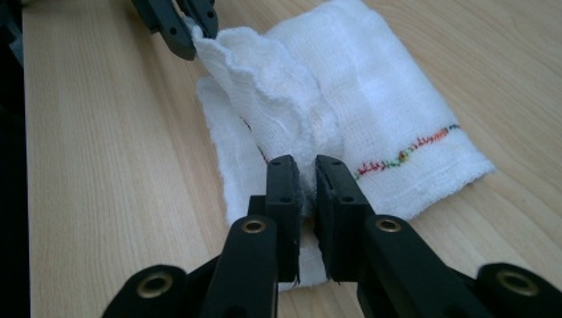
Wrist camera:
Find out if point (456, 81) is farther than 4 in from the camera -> yes
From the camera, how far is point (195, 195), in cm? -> 15.9 cm
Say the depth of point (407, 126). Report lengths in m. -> 0.146 m
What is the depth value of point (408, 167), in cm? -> 14.2 cm
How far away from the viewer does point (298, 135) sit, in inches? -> 4.0 in
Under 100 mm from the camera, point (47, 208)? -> no
